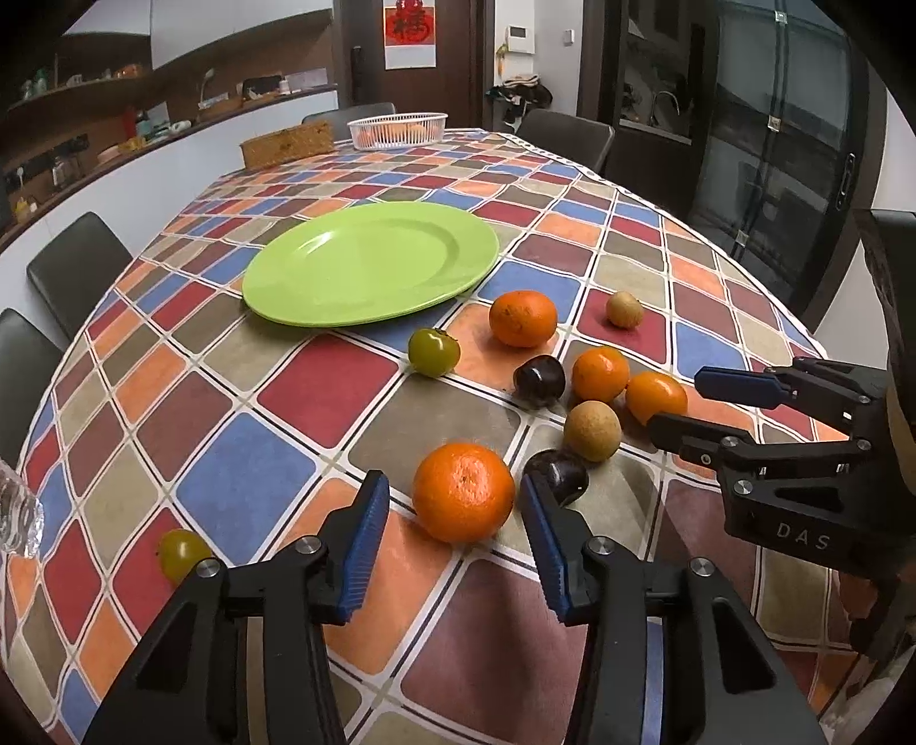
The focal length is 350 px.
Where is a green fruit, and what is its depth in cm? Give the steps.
Location: (434, 353)
Edges: (408, 353), (460, 353)
Span in the image = 460 − 408 = 52 px
Real span ≈ 2.8 cm
Depth = focal length × real span ÷ span in the image = 350 × 2.8 ÷ 52 = 18.8 cm
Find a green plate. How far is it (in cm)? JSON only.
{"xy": [370, 262], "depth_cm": 28.3}
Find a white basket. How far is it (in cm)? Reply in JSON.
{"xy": [395, 130], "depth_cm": 65.9}
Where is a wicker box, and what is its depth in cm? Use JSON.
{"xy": [313, 138], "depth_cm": 70.1}
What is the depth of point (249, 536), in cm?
13.5
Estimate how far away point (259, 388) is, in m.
0.195
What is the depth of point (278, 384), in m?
0.198
